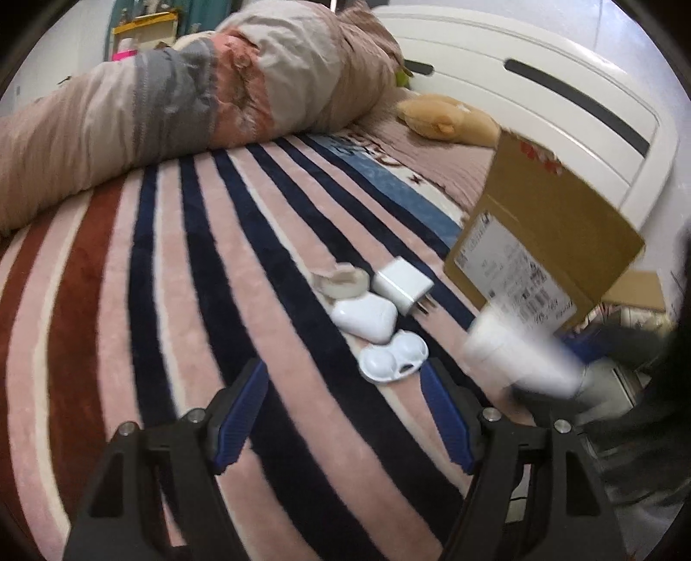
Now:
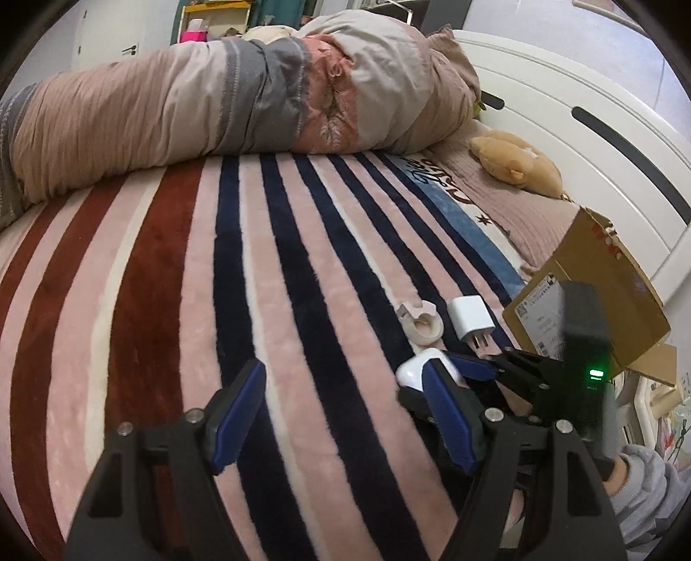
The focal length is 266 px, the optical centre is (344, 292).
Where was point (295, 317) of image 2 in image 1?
[199, 306]
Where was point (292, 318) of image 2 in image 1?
[196, 307]
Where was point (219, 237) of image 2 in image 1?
[136, 244]
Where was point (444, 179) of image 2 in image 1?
[371, 148]
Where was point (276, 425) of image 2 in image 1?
hidden
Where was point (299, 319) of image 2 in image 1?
[203, 308]
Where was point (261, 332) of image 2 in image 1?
[166, 326]
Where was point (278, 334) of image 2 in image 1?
[183, 326]
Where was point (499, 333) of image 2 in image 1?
[439, 289]
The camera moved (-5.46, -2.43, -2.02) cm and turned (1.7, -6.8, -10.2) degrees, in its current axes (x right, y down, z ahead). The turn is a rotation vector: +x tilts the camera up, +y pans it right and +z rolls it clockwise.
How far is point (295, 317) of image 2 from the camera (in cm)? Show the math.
Same point in image 1: (199, 306)
Lens distortion: too large to triangulate
Estimated depth ≈ 23.5 cm
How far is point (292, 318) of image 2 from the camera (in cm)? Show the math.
Same point in image 1: (196, 307)
Lens distortion: too large to triangulate
Estimated depth ≈ 23.3 cm
